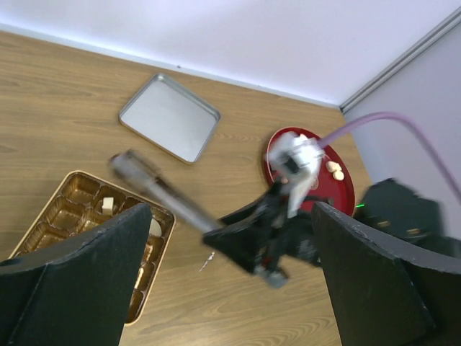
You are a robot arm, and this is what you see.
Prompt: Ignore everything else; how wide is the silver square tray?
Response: About 19.0 cm

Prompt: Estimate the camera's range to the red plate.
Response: About 78.6 cm

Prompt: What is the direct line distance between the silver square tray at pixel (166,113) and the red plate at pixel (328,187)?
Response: About 47.9 cm

